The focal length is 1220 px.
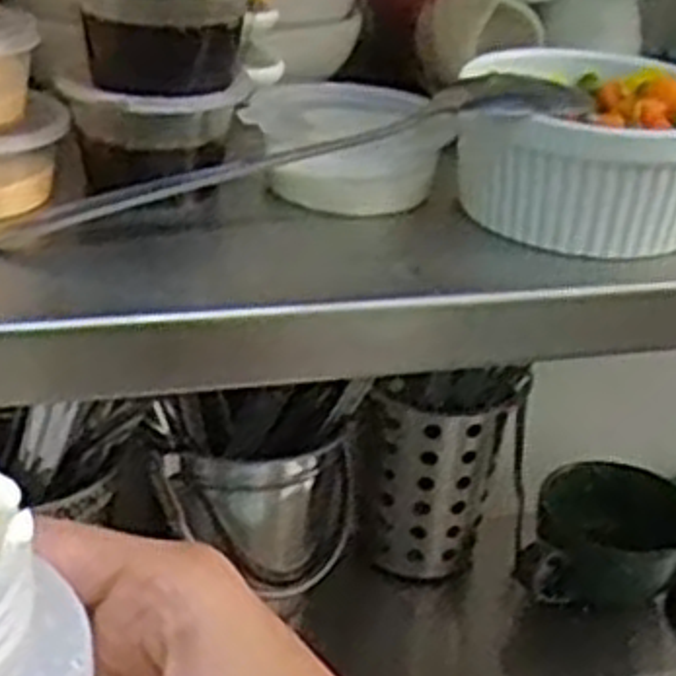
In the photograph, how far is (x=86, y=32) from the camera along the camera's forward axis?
1.336 ft

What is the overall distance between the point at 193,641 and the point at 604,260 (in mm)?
244

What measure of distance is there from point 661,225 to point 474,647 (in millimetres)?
447

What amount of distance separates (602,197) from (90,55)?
17.4 centimetres

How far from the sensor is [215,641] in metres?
0.217

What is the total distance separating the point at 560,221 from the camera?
1.347 feet

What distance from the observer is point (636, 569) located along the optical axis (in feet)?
2.486

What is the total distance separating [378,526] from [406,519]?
18mm

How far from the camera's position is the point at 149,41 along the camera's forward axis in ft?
1.323

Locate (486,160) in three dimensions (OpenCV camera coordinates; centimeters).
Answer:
(5.0, -5.9, 41.8)

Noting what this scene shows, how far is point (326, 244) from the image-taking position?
0.422 meters

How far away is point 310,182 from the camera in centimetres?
43.2

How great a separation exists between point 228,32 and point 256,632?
24.0 cm

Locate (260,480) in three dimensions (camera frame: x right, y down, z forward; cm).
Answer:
(-4.4, 8.0, 68.2)

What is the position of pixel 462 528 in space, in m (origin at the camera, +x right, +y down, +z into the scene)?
(0.079, 0.121, 0.769)

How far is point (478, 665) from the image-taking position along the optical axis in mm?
793

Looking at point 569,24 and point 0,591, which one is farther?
point 569,24

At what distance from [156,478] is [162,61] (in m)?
0.301

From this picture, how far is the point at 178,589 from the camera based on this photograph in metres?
0.219
